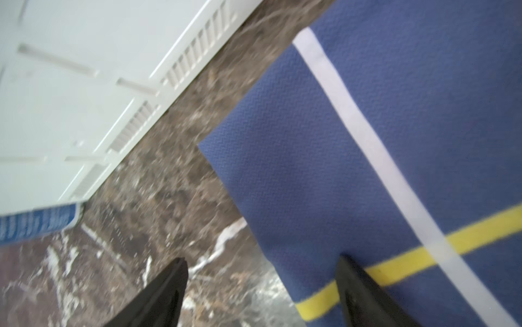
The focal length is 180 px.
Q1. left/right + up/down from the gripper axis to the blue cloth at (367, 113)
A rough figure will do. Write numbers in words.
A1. Right by fifty-three millimetres; up by sixty-eight millimetres

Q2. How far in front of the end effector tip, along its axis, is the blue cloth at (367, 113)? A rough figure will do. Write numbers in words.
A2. Twenty-nine millimetres

